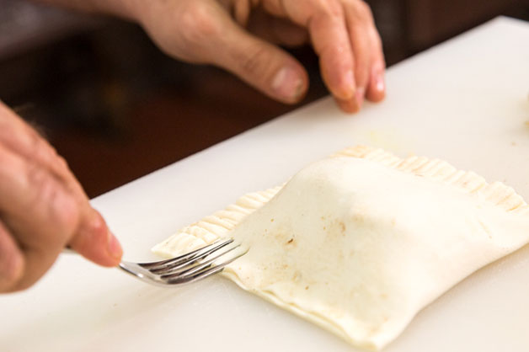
How far from the camera would you say the metal fork seen at [185, 264] is? Answer in a sentence.
The z-distance from the camera to the metal fork seen at [185, 264] is 25 inches.
